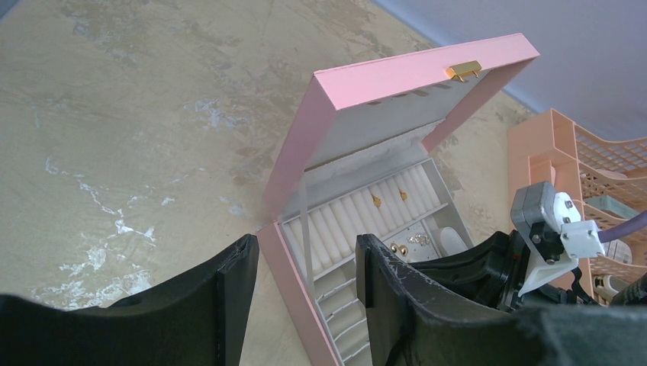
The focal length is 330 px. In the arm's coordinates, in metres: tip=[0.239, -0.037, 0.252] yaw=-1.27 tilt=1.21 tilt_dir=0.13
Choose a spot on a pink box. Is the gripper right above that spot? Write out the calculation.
Pink box: at (322, 174)
Where the gripper would land: (227, 276)
Error right in the picture ≈ 0.062 m
Error up in the picture ≈ 0.090 m
Picture right, in the arm's axes = (cos(yaw), sin(yaw)) = (cos(-1.27), sin(-1.27)) = (0.296, -0.955)
Picture up, in the arm's axes = (-sin(yaw), cos(yaw)) = (0.955, 0.296)
Move = error right * picture right + error up * picture up = 0.062 * (0.296, -0.955) + 0.090 * (0.955, 0.296) = (0.104, -0.033) m
New position = tip + move = (0.239, -0.037) + (0.104, -0.033) = (0.343, -0.070) m
Length of the move = sqrt(0.104^2 + (-0.033)^2) = 0.109 m
Lined up (within 0.02 m)? 0.109 >= 0.02, so no
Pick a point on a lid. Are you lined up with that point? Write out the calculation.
Lid: at (360, 103)
Where the gripper would land: (227, 276)
Error right in the picture ≈ 0.027 m
Error up in the picture ≈ 0.080 m
Picture right, in the arm's axes = (cos(yaw), sin(yaw)) = (cos(-1.27), sin(-1.27)) = (0.296, -0.955)
Picture up, in the arm's axes = (-sin(yaw), cos(yaw)) = (0.955, 0.296)
Move = error right * picture right + error up * picture up = 0.027 * (0.296, -0.955) + 0.080 * (0.955, 0.296) = (0.084, -0.002) m
New position = tip + move = (0.239, -0.037) + (0.084, -0.002) = (0.323, -0.039) m
Length of the move = sqrt(0.084^2 + (-0.002)^2) = 0.084 m
Lined up (within 0.02 m)? 0.084 >= 0.02, so no
